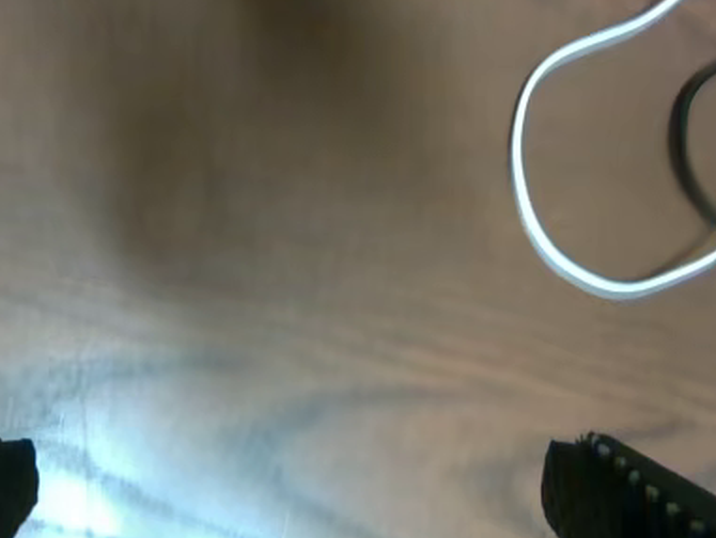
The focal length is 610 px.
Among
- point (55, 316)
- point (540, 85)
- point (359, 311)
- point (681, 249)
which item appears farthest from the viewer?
point (681, 249)

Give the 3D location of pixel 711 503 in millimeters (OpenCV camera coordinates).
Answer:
(42, 28, 77)

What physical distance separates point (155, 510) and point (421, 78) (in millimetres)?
213

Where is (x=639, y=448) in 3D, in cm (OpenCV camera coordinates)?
(13.1, 8.4, 30.2)

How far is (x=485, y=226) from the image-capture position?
27.8 cm

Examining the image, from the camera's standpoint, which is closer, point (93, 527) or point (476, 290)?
point (93, 527)

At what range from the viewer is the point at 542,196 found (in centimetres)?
28.6

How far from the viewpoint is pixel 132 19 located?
23.4cm

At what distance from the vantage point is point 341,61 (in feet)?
0.849

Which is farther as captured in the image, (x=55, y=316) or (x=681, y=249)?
(x=681, y=249)

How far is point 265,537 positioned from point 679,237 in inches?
9.26

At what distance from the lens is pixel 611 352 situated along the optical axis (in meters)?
0.297

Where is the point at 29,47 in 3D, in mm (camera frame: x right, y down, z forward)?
(-128, -86, 223)

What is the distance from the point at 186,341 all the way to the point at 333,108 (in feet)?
0.377

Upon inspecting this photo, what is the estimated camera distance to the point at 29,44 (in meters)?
0.223

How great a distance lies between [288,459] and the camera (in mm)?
255

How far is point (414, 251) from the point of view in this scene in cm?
26.9

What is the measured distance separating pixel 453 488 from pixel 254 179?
0.524 feet

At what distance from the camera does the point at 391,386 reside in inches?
10.51

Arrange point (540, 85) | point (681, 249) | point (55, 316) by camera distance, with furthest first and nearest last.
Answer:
point (681, 249), point (540, 85), point (55, 316)

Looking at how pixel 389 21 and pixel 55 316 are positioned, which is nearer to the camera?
pixel 55 316

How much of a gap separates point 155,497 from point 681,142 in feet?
0.945
